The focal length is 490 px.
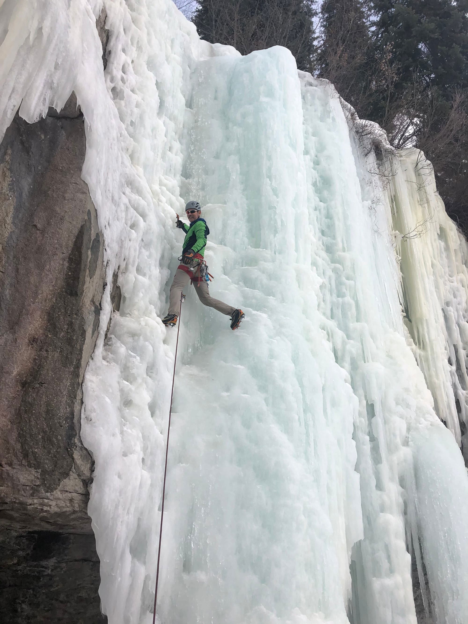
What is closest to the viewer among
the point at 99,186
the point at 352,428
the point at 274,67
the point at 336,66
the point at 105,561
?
the point at 105,561

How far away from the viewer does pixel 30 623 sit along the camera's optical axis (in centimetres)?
331

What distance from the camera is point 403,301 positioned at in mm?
6613

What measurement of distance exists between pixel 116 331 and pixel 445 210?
689 centimetres

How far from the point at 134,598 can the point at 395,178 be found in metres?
6.28

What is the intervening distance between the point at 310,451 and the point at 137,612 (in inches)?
61.4

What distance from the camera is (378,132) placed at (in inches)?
274

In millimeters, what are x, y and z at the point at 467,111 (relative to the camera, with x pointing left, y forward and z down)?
(-4475, 9453, -3840)

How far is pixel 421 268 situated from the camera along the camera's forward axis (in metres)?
6.80

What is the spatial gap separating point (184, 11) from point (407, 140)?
554 cm

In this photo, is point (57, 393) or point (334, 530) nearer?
point (57, 393)

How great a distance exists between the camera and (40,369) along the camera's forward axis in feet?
8.70

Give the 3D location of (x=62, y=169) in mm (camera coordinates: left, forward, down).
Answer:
(1013, 2906, -842)

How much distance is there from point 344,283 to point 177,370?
2.27 m

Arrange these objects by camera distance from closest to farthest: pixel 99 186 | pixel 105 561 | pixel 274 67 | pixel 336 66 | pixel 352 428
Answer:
pixel 105 561 → pixel 99 186 → pixel 352 428 → pixel 274 67 → pixel 336 66

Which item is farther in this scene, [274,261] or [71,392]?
[274,261]

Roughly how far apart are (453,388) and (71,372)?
18.4 ft

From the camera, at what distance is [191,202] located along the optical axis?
13.5ft

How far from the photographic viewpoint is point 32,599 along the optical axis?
3309 millimetres

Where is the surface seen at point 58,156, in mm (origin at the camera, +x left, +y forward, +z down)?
(1037, 2908, -917)

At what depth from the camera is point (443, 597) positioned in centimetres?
425

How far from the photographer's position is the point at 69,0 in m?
2.85

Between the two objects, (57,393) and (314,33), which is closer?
(57,393)
